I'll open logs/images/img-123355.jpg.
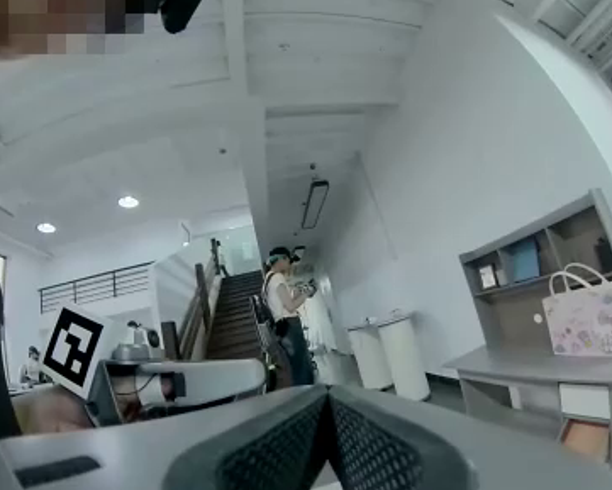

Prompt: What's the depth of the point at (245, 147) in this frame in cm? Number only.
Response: 221

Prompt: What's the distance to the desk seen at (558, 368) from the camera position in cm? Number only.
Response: 64

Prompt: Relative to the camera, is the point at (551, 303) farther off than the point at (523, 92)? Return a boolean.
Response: false

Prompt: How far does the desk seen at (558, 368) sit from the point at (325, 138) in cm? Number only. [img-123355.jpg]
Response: 265

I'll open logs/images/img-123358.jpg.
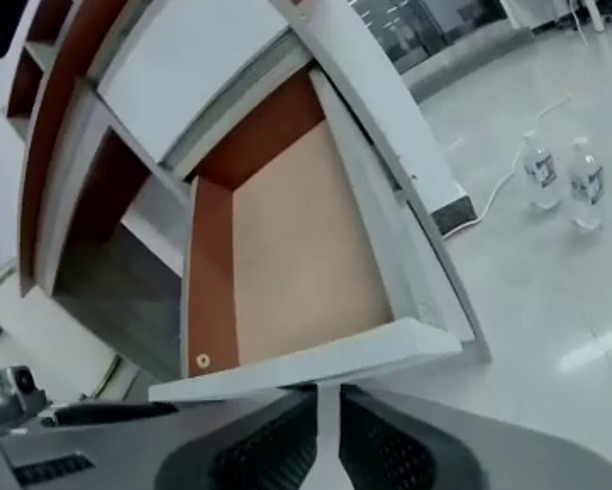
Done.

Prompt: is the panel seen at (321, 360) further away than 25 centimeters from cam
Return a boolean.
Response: false

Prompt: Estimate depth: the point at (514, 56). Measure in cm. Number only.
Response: 169

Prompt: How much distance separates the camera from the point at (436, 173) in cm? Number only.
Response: 60

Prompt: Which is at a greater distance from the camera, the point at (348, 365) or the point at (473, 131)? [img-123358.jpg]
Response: point at (473, 131)

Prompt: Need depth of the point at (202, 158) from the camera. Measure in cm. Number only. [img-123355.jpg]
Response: 279

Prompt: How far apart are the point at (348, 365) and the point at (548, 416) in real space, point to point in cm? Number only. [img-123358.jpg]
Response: 45

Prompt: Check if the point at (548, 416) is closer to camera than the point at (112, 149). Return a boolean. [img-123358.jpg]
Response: true

